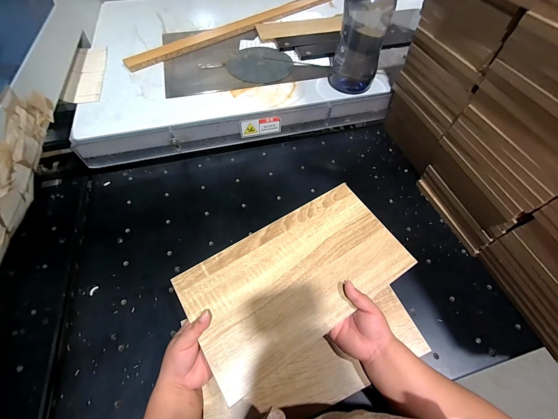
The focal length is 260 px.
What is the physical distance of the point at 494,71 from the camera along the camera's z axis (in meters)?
0.398

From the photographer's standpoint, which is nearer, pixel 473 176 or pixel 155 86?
pixel 473 176

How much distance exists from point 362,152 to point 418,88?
7.27 inches

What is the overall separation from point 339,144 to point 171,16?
2.321ft

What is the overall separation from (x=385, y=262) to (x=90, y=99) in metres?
0.734

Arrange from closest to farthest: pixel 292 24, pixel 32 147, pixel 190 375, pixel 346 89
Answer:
pixel 190 375, pixel 32 147, pixel 346 89, pixel 292 24

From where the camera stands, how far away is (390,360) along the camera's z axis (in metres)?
0.363

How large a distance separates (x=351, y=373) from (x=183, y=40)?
0.915 m

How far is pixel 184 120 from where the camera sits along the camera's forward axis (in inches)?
22.73

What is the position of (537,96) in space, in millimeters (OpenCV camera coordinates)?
(356, -155, 352)

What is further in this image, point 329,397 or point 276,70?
point 276,70

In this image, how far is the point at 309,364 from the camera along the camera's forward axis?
0.402 m

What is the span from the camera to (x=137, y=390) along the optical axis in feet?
1.311

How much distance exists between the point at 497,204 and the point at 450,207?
111mm

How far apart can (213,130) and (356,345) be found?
0.517 meters

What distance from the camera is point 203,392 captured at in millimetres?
382

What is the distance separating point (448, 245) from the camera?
0.534 meters

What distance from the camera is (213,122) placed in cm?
58.5

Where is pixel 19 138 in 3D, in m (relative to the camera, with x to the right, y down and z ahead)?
(-0.412, -0.112, 0.410)

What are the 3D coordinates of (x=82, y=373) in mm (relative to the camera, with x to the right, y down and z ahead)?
(-312, 260, 408)

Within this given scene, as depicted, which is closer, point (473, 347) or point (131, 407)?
point (131, 407)

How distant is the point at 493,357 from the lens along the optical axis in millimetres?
424

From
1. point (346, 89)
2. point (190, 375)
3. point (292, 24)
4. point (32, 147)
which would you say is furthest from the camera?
point (292, 24)
